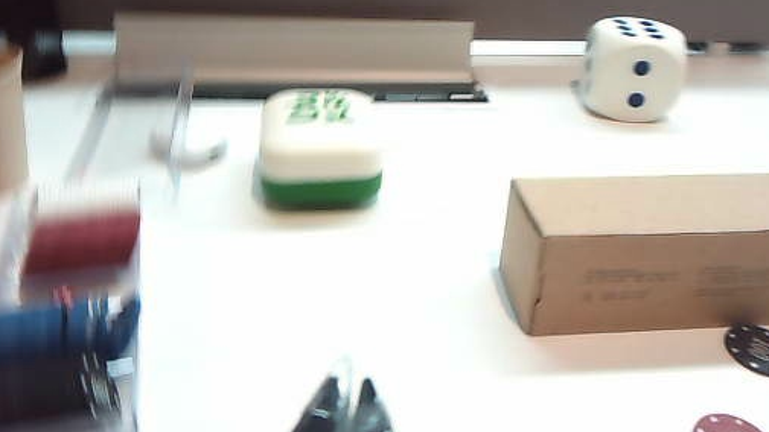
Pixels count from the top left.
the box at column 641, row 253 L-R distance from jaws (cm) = right: 13
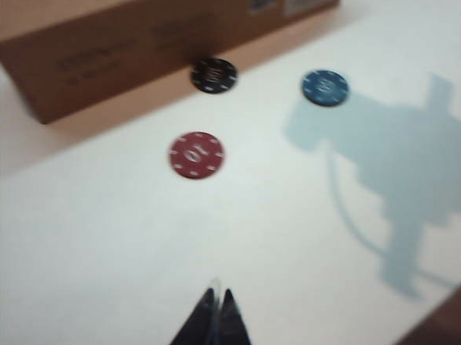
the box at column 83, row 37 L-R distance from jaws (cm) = left: 10
